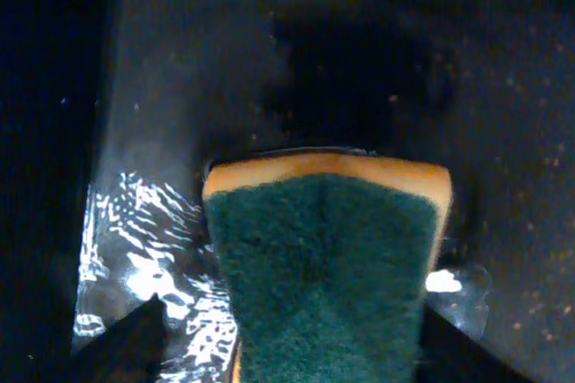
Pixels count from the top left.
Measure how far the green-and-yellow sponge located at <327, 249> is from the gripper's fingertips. approximately 3.0 centimeters
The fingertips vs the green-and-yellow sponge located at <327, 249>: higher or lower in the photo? lower
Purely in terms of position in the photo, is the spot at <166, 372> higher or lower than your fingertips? lower
